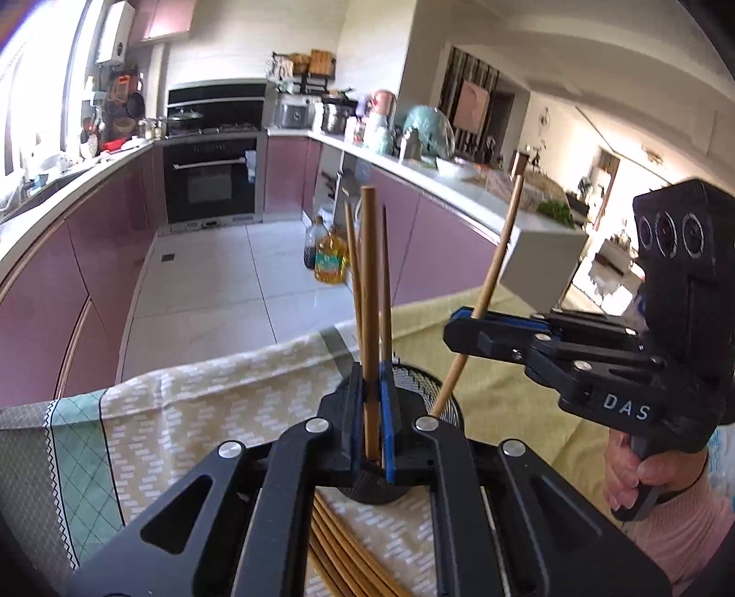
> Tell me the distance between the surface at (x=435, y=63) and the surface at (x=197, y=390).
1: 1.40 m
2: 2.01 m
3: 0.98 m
2: 2.01 m
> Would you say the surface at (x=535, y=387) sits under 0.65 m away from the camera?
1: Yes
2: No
1: Yes
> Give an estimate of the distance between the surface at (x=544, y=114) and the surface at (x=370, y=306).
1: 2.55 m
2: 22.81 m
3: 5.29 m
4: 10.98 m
3: 5.29 m
